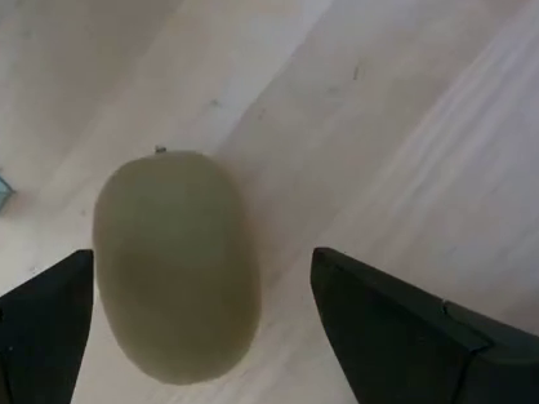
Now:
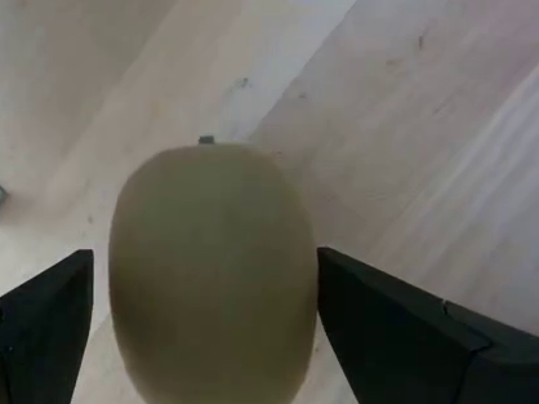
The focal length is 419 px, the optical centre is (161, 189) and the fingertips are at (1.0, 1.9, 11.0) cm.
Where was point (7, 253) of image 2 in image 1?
[12, 243]
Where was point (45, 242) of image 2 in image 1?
[45, 233]
